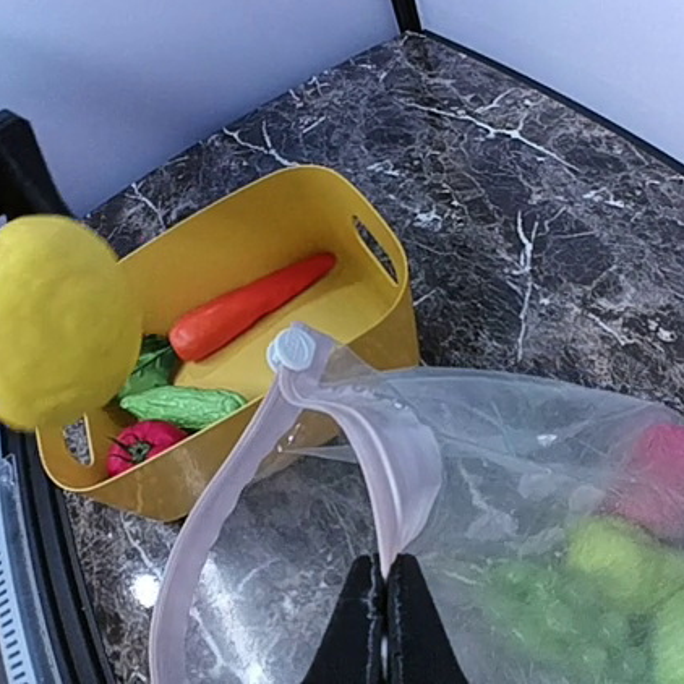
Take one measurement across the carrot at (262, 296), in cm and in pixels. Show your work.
Real span ~ 17.6 cm
Opposite edges: (173, 348), (333, 255)
Span in pixels = sqrt((333 - 173)**2 + (348 - 255)**2) = 185 px
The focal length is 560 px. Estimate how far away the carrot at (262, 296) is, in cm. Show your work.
Depth = focal length * real span / span in pixels = 560 * 17.6 / 185 = 53.3 cm
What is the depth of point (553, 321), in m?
0.453
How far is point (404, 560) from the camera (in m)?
0.087
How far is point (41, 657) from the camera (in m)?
0.352
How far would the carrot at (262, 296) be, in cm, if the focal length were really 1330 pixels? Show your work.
Depth = focal length * real span / span in pixels = 1330 * 17.6 / 185 = 126.5 cm
